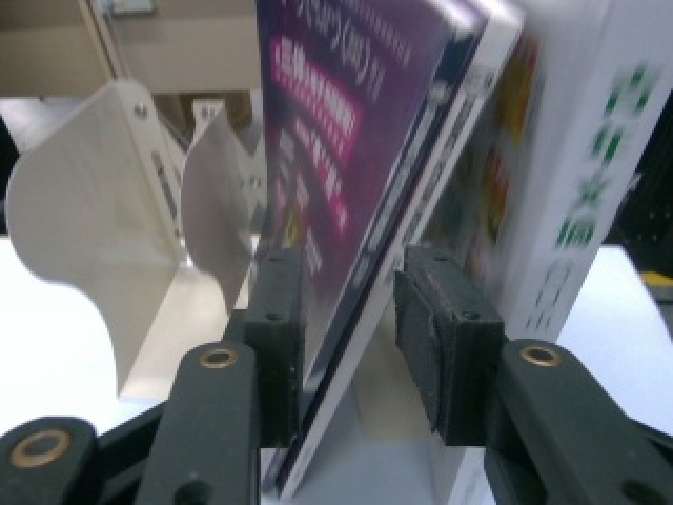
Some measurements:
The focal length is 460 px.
The camera depth at the point at 505,169 is 13.1 cm.
The segment joining the point at 362,365 and the point at 535,348 has a length of 26.2 cm.
The camera depth at the point at 36,226 is 23.3 cm.
From the viewpoint, the point at 392,219 is farther than the point at 535,348 by approximately 6.2 cm.
Measured from the camera, the closer of the point at 501,173 and the point at 362,480 is the point at 501,173.
The image puts the point at 362,365 at a depth of 32.5 cm.
